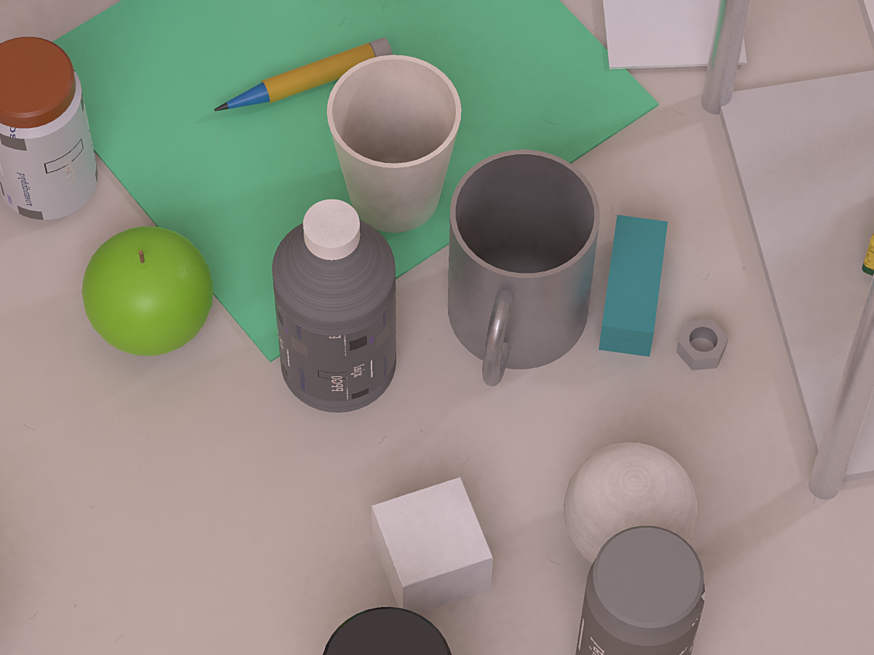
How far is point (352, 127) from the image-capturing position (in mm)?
1557

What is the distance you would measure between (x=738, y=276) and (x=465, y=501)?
0.24m

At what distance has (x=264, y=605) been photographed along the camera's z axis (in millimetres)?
1467

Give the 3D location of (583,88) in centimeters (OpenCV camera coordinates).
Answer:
(9.1, -14.8, 163.0)

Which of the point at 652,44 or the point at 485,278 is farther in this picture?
the point at 652,44

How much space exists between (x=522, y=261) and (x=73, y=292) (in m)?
0.27

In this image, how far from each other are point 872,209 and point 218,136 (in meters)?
0.40

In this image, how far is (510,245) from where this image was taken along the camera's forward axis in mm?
1572

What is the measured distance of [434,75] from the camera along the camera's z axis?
152.6 cm

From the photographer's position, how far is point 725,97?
5.281 feet

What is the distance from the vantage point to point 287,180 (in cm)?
159.6

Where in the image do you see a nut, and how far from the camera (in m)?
[708, 333], 1.544 m

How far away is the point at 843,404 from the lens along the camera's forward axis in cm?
140.0

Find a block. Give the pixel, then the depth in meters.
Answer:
(432, 546), 1.435 meters

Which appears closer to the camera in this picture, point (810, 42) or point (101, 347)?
point (101, 347)

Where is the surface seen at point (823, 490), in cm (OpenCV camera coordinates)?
(21.9, 9.3, 149.2)

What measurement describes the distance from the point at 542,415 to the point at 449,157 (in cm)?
15.9

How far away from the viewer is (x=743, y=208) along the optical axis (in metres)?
1.59
